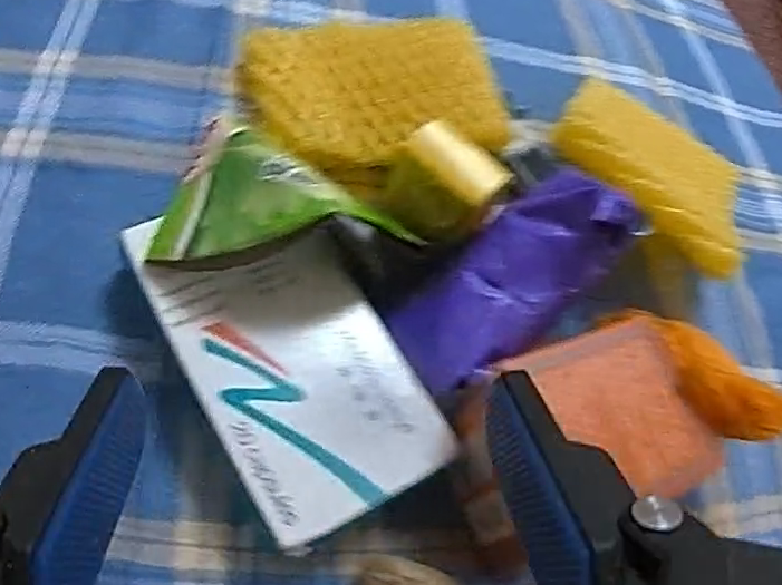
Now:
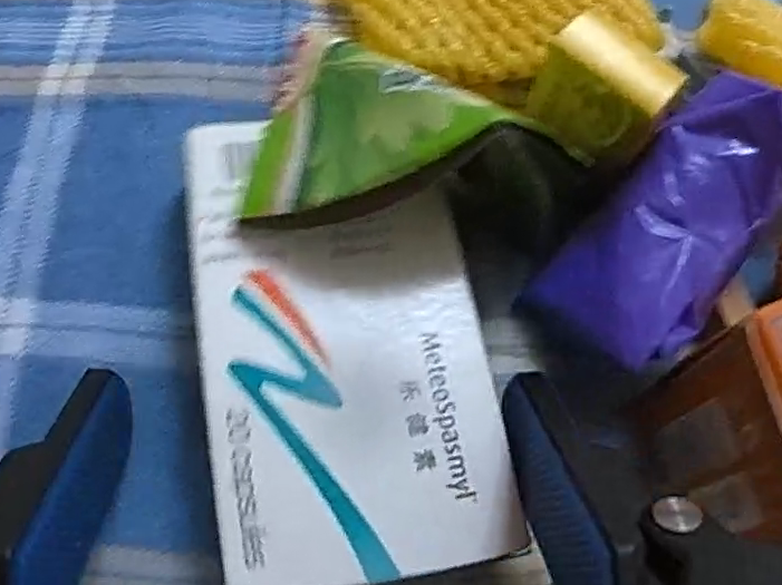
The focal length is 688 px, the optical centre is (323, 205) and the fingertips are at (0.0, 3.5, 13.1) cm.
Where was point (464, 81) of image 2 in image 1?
[335, 169]
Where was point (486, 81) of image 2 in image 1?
[358, 167]
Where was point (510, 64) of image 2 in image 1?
[379, 154]
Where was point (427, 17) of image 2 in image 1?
[318, 112]
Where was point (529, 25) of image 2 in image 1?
[397, 123]
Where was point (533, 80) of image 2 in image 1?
[393, 169]
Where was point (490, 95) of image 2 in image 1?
[353, 181]
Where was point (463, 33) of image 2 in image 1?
[344, 127]
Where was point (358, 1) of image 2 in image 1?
[263, 94]
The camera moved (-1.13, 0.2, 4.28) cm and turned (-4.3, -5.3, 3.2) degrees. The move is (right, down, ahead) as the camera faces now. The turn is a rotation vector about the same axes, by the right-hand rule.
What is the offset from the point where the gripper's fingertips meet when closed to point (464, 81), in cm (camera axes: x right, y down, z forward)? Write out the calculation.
Same point in image 1: (335, 169)
Lens distortion: small
With the camera's turn undone = (335, 169) rotated by (4.3, 5.3, -3.2) degrees = (396, 114)
Parallax in x = 396 - 464 = -68 px
Pixels from centre = 396 - 323 = 73 px
Depth = (focal length · move right - pixels from centre · move ahead) / parallax = (688 · (-1.13) - 73 · 4.28) / (-68) = (-777.44 - 312.44) / (-68) = -1089.88 / (-68) = 16.0 cm
Right of the camera = (x - centre x) · depth / focal length = (464 - 323) · 16.0 / 688 = 3.3 cm
Down from the camera = (y - centre y) · depth / focal length = (81 - 205) · 16.0 / 688 = -2.9 cm
From the fingertips = (right, down, depth) - fingertips = (3.3, -2.9, 16.0) - (0.0, 3.5, 13.1) = (3.3, -6.4, 2.9) cm
Between the fingers? no
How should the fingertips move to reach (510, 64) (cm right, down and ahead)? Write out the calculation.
Same point in image 1: (379, 154)
Lens distortion: too large to triangulate
Depth by eye ≈ 15.3 cm
Right of the camera ≈ 4.3 cm
Down from the camera ≈ -3.3 cm
From the fingertips = (right, down, depth) - fingertips = (4.3, -3.3, 15.3) - (0.0, 3.5, 13.1) = (4.3, -6.8, 2.2) cm
Between the fingers? no
